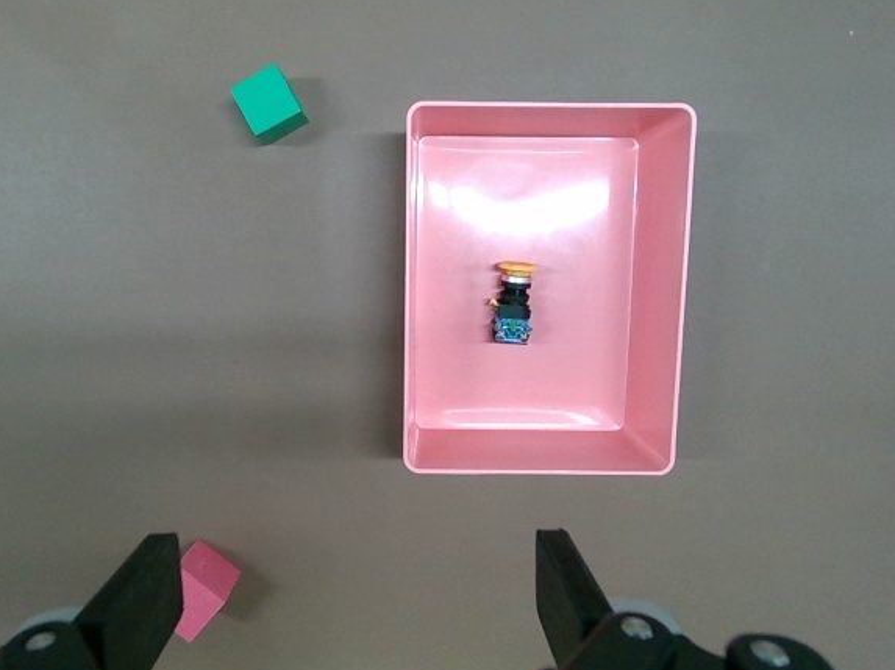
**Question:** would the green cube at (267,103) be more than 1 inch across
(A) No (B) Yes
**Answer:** (B) Yes

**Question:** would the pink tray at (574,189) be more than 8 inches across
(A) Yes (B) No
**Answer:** (A) Yes

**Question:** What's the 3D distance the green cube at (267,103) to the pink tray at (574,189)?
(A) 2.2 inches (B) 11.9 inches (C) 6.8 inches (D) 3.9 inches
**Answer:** (B) 11.9 inches

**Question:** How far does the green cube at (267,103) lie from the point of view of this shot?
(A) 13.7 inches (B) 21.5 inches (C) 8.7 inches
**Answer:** (B) 21.5 inches

